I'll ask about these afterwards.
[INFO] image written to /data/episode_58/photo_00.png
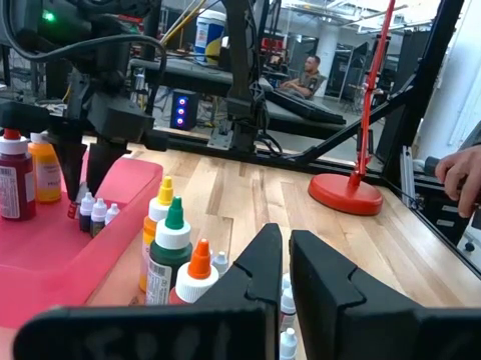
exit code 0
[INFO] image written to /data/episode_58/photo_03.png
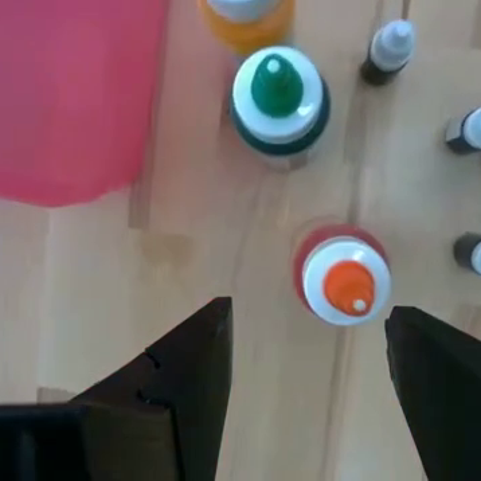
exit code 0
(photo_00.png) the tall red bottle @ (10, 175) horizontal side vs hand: left
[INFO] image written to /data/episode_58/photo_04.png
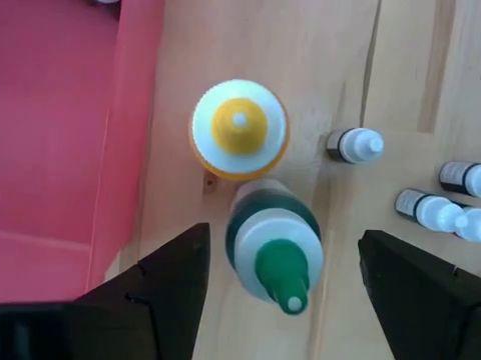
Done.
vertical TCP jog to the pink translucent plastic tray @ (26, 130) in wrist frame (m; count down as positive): -0.022
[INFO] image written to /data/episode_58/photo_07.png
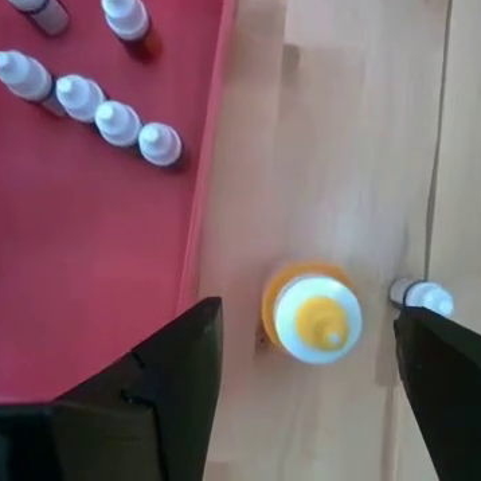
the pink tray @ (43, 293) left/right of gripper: left
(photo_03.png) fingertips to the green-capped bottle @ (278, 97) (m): 0.063
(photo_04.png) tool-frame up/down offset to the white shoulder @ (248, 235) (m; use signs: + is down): -0.008
